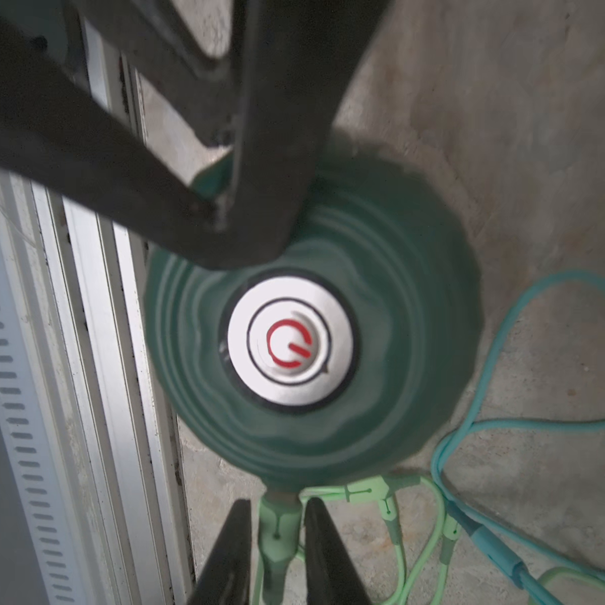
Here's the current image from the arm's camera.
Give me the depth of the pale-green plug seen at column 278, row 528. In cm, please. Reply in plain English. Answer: It's roughly 8.2 centimeters from the lens.
